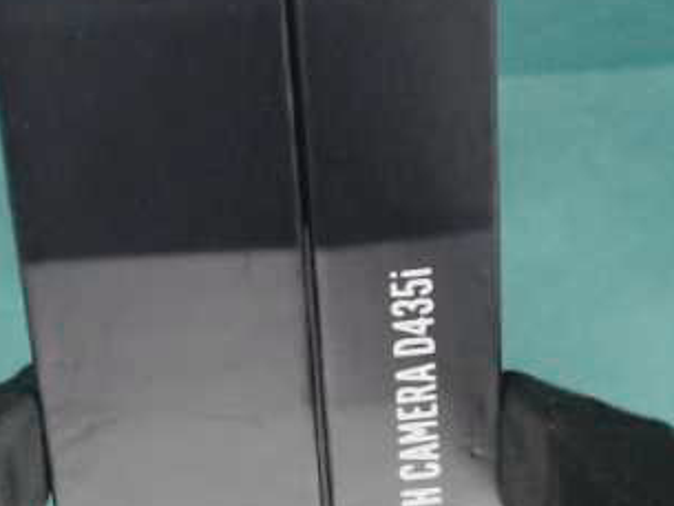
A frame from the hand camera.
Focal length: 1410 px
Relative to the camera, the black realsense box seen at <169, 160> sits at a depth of 14.4 cm.
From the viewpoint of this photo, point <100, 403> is 15.1 cm away.
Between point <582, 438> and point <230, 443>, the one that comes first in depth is point <582, 438>.
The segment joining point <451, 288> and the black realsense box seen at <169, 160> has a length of 3.3 cm.
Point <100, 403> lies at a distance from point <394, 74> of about 4.7 cm.
